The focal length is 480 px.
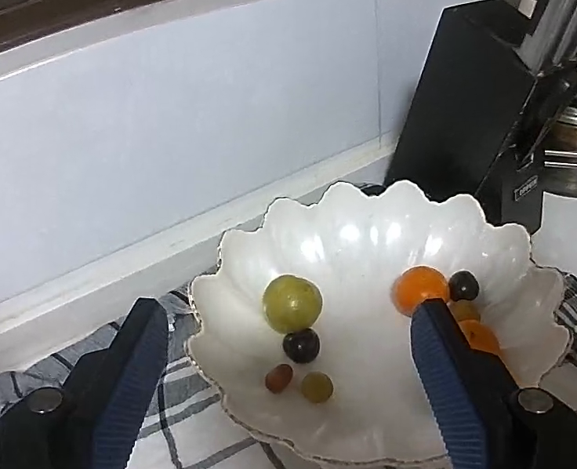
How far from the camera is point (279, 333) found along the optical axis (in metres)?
0.40

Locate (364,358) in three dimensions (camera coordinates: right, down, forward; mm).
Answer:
(60, 100, 373)

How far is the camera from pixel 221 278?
0.39 m

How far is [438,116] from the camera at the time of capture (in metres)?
0.42

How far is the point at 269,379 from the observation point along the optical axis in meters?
0.35

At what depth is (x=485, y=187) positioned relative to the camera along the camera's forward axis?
41.3 centimetres

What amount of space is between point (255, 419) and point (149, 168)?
0.758ft

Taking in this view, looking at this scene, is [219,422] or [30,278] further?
[30,278]

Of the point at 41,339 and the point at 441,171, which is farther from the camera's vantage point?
the point at 441,171

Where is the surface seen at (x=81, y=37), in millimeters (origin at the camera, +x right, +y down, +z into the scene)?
(-164, -152, 333)

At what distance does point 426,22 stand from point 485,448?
52.7 cm

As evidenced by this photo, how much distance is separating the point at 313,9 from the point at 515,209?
0.885ft

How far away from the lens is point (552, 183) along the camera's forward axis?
1.680 ft

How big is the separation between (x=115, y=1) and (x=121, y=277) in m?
0.26

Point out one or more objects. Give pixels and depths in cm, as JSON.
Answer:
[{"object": "green fruit", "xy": [292, 303], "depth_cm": 37.6}, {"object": "red grape", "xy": [277, 378], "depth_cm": 34.7}, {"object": "white scalloped bowl", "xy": [374, 427], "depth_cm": 32.1}]

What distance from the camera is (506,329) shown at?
1.160 ft

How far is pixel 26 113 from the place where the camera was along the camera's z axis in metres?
0.32

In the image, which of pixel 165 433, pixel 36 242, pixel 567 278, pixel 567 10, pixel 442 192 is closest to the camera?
pixel 567 10
